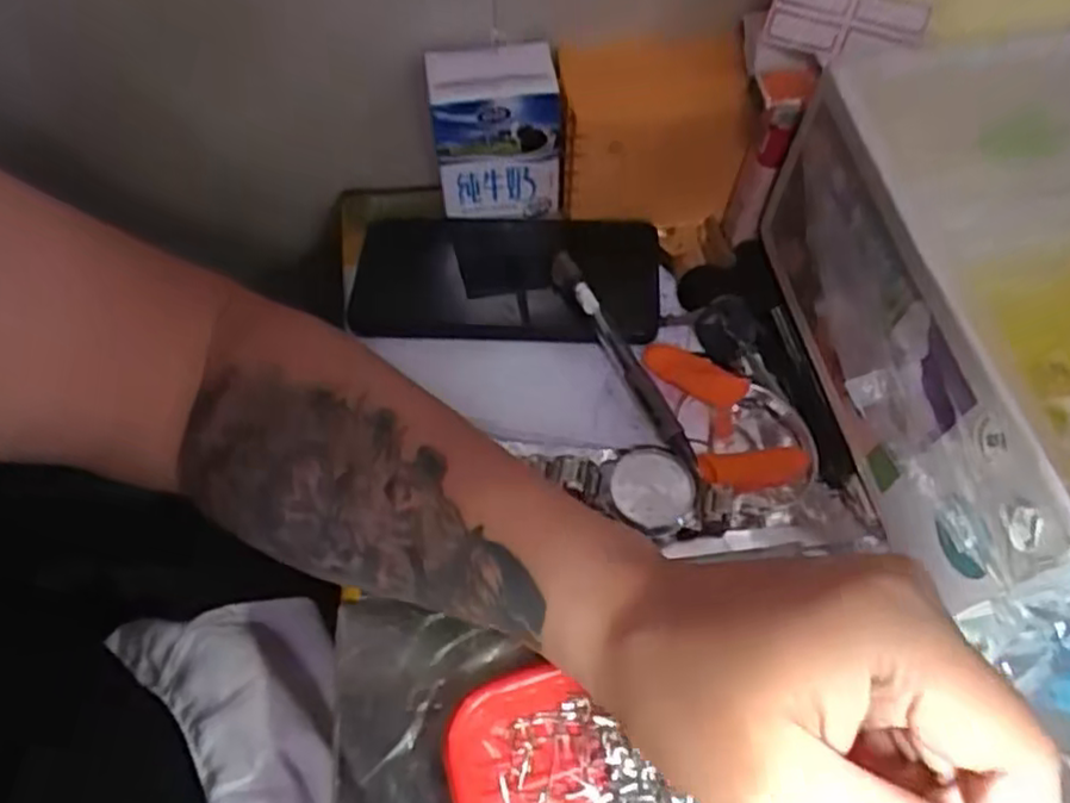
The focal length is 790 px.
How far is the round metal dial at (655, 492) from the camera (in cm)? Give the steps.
Edge pixels: (606, 491), (696, 491)
Real size: about 4.0 cm
Size in pixels = 696 - 606 = 90 px
Distance from the camera = focal length * real size / size in pixels = 790 * 4.0 / 90 = 35.1 cm
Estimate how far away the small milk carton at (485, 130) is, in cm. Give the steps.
Edge pixels: (494, 45), (493, 218)
Real size: about 8.9 cm
Size in pixels = sqrt((494 - 493)^2 + (218 - 45)^2) = 173 px
Distance from the camera = focal length * real size / size in pixels = 790 * 8.9 / 173 = 40.6 cm
